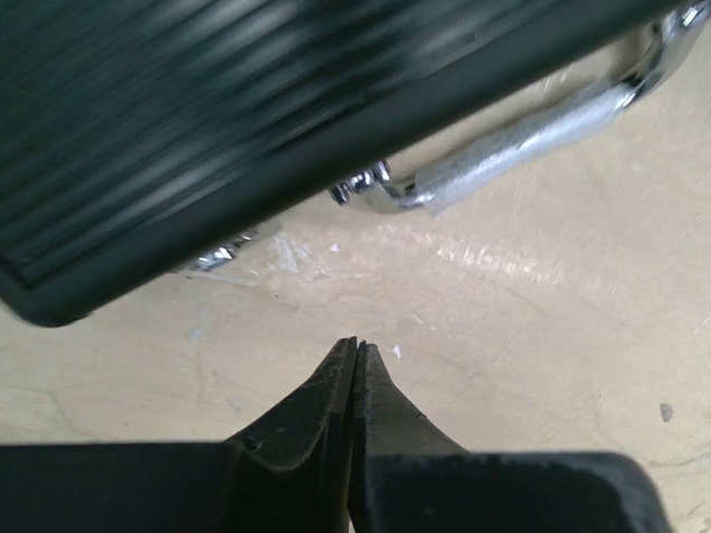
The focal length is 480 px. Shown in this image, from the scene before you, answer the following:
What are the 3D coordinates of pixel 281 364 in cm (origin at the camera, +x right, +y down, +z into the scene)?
(-3.3, 4.5, 21.9)

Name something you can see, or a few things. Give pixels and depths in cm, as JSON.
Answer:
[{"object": "black case", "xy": [182, 123], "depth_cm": 10.7}]

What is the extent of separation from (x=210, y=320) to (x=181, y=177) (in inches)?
4.24

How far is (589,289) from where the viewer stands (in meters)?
0.201

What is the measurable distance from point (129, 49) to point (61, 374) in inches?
6.88

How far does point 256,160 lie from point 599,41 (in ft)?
0.262

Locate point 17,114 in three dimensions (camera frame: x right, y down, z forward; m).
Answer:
(-0.073, -0.033, 0.107)

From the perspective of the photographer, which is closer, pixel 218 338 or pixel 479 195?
pixel 479 195

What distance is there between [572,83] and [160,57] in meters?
0.132

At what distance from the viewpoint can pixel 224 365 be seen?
0.220 m

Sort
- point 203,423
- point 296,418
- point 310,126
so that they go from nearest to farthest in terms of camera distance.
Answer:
point 296,418 < point 310,126 < point 203,423

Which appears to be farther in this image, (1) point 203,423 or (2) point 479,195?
(1) point 203,423

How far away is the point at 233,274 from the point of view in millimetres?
198

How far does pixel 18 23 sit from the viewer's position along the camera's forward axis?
9.9cm

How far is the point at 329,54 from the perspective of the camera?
0.330 feet

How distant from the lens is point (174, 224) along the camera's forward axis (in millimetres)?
117

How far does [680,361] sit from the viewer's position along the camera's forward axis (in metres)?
0.221

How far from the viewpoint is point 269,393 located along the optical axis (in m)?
0.227
